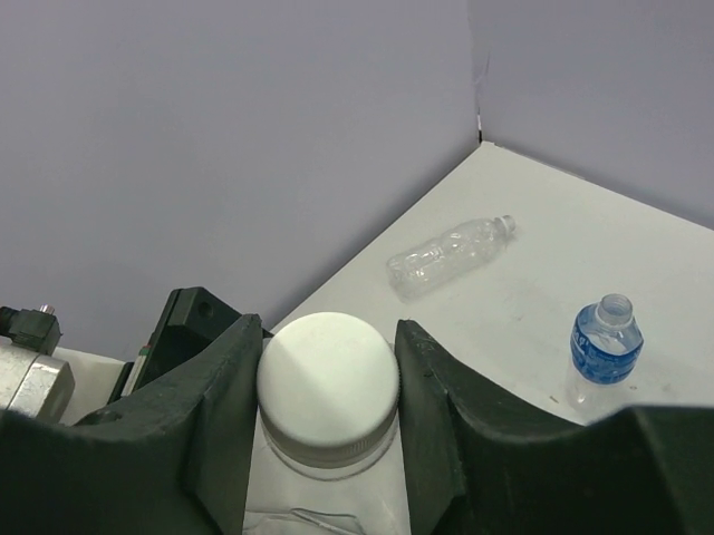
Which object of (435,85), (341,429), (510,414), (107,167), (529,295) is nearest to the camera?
(510,414)

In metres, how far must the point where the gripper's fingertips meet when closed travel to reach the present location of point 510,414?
0.078

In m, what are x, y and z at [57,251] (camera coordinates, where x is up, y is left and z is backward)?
(0.018, 0.331, -0.518)

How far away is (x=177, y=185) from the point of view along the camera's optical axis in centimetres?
57.8

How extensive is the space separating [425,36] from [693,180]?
0.435m

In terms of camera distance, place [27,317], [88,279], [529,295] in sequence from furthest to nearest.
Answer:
[529,295] → [88,279] → [27,317]

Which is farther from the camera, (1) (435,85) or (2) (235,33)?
(1) (435,85)

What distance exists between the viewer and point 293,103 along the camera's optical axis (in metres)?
0.635

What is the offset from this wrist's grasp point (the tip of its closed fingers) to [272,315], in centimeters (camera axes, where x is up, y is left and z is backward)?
(-6.2, 13.1, -65.3)

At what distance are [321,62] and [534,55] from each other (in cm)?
33.6

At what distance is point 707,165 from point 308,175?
0.543m

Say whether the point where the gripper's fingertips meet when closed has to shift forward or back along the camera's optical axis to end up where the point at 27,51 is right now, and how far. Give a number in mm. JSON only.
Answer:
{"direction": "forward", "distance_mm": 271}

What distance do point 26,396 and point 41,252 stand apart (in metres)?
0.429

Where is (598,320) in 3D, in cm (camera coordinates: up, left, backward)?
(-5.1, -23.1, -47.1)

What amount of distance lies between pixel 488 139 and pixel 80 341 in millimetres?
778

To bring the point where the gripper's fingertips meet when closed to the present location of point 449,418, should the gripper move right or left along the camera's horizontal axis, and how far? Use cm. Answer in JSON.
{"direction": "right", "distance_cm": 2.3}

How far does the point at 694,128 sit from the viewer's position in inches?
25.10

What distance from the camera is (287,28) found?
1.898ft

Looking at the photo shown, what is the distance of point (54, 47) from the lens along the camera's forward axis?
1.415 feet

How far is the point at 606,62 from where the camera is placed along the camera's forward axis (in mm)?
665

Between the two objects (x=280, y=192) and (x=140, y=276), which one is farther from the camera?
(x=280, y=192)

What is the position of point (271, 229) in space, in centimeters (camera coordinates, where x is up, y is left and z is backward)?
(5.7, 12.6, -71.2)

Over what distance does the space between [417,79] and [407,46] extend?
60 millimetres

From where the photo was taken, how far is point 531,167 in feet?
2.875

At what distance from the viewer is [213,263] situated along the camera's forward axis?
670 millimetres

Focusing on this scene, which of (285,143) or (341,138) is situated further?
(341,138)

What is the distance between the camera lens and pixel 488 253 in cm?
78.1
